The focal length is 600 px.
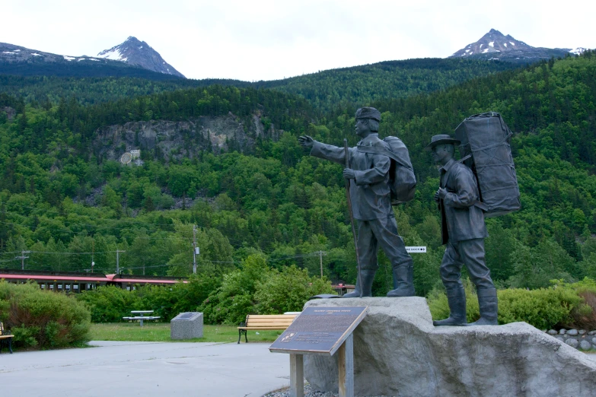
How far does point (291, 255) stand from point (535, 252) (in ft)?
105

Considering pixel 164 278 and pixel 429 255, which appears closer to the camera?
pixel 164 278

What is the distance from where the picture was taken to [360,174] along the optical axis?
26.2 ft

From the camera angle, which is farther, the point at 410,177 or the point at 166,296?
the point at 166,296

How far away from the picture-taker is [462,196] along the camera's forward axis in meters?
7.46

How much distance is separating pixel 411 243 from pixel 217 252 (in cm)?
2707

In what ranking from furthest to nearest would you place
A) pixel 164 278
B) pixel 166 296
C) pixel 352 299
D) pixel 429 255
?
pixel 429 255 > pixel 164 278 > pixel 166 296 > pixel 352 299

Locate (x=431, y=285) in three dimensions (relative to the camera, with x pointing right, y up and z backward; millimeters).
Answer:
(11803, -7722, -53406)

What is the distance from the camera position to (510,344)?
6.64 meters

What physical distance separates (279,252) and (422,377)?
72.9 meters

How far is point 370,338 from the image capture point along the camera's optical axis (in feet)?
24.0

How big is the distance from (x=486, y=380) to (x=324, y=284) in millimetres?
14237

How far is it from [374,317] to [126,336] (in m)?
14.1

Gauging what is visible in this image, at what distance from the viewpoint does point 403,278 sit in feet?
26.3

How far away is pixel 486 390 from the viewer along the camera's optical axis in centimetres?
675

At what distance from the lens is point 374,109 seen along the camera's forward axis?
8516mm

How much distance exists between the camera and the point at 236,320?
23312 millimetres

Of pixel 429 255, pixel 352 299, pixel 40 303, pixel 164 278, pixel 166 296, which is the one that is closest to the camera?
pixel 352 299

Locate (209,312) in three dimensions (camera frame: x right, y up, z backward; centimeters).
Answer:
(-368, -475, -2514)

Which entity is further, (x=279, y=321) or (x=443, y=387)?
(x=279, y=321)

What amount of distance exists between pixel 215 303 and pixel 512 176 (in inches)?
762

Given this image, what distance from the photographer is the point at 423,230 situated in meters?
75.2

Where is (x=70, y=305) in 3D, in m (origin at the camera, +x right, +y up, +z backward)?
(-5.41, -2.54, -14.33)
